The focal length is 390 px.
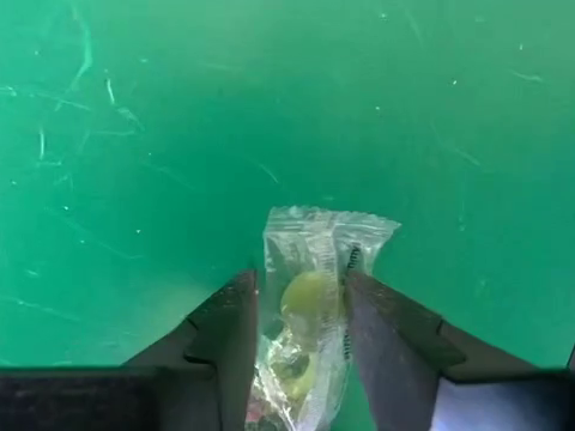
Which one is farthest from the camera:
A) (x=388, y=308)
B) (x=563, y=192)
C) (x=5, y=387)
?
(x=563, y=192)

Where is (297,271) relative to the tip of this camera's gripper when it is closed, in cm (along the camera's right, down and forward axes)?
(-0.2, -0.6, -0.9)

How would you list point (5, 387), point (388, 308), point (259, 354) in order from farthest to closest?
point (259, 354)
point (388, 308)
point (5, 387)

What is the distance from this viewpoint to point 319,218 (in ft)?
0.35

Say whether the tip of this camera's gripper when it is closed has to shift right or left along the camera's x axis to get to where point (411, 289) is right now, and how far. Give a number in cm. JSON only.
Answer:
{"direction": "right", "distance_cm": 3.4}

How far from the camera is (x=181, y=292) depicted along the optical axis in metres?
0.11

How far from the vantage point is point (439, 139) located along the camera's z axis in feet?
0.37

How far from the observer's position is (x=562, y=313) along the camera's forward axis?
0.14m

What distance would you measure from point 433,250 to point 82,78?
0.11 meters

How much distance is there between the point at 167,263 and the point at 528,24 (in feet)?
0.39

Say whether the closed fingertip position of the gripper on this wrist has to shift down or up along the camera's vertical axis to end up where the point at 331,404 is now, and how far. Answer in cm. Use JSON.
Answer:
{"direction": "down", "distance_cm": 3.3}

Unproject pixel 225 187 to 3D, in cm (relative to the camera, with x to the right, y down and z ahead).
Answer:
(-1.6, -0.7, 10.1)

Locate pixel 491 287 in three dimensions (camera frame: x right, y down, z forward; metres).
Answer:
(0.067, 0.024, 0.130)

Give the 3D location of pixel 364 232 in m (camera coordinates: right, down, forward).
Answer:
(0.022, 0.005, 0.111)

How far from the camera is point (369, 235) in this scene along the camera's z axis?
0.11 meters

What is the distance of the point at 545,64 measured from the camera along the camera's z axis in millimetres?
115

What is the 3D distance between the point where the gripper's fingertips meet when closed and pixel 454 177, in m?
0.06

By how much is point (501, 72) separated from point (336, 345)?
0.09m

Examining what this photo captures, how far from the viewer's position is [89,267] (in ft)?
0.32

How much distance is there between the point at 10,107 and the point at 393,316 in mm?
96

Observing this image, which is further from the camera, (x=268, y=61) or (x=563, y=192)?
(x=563, y=192)

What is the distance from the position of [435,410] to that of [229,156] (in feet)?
0.23

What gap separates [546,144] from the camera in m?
0.12

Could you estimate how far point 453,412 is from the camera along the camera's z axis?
5.7cm

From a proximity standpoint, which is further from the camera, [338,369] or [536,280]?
[536,280]

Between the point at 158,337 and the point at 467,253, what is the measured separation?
0.319 feet

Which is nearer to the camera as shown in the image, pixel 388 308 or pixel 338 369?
pixel 388 308
